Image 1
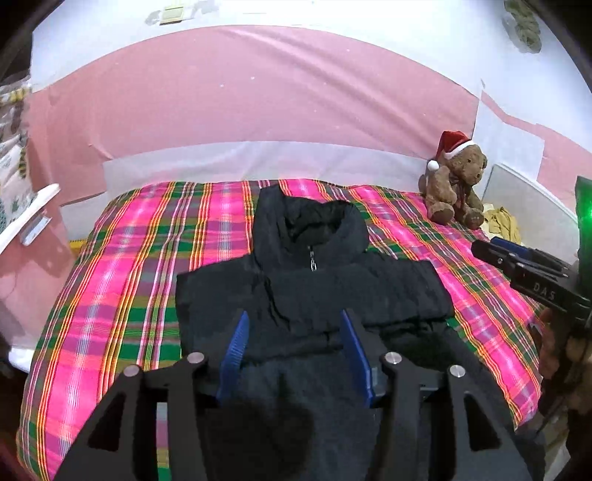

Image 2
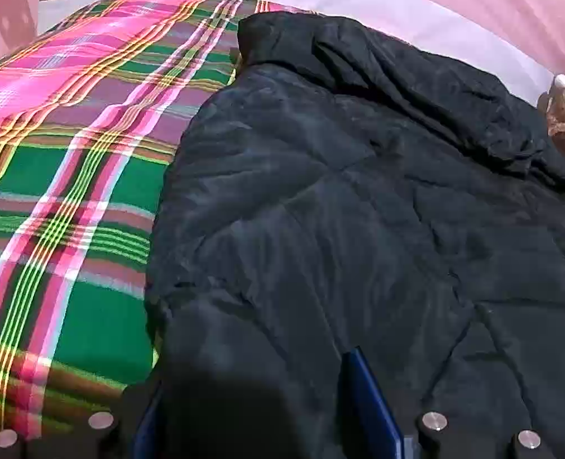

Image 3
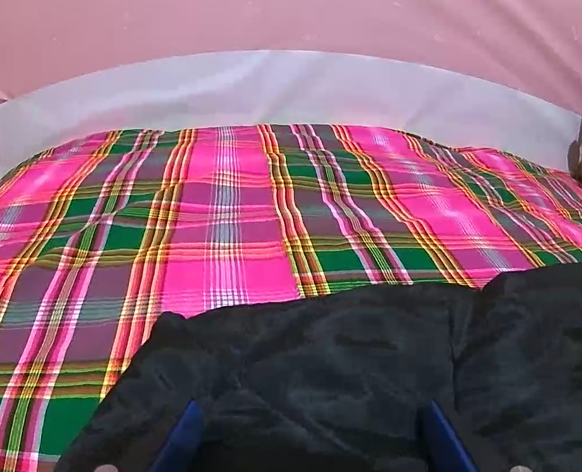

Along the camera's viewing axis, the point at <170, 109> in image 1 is 0.579 m out.
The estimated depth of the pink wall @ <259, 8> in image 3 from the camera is 0.538 m.
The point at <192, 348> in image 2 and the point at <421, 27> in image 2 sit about 1.024 m from each other.
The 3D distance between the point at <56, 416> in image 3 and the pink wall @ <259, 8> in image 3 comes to 0.647 m.
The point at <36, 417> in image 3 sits 0.140 m from the camera.
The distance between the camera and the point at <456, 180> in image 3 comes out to 0.507 m.
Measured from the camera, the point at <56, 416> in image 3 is 0.143 m away.
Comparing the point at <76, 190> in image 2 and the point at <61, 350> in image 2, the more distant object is the point at <76, 190> in image 2.
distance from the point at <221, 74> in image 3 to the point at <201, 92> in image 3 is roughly 0.049 m
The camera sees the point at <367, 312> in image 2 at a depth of 0.124 m.
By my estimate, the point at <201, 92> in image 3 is 0.601 m from the camera.
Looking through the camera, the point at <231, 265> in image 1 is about 0.392 m away.
